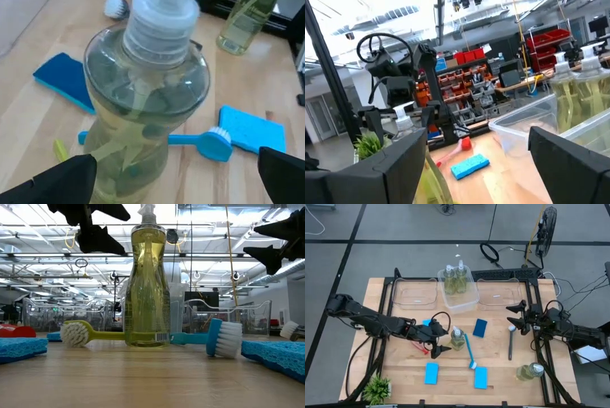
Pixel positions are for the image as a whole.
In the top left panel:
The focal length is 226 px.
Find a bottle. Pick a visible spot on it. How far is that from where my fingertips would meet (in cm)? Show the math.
Where the fingertips would meet: at (175, 156), depth ≈ 11.0 cm
Bottle: at (146, 108), depth ≈ 10.0 cm
Ahead = object depth - fingertip depth = 10.0 - 11.0 = -1.0 cm
Right of the fingertips ≈ -1.4 cm
Down from the fingertips ≈ -2.3 cm
Total distance = sqrt(ahead^2 + right^2 + down^2) = sqrt((-1.0)^2 + (-1.4)^2 + (-2.3)^2) = 2.9 cm
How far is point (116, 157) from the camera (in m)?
0.157
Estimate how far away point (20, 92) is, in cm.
30.4
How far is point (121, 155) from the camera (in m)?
0.153
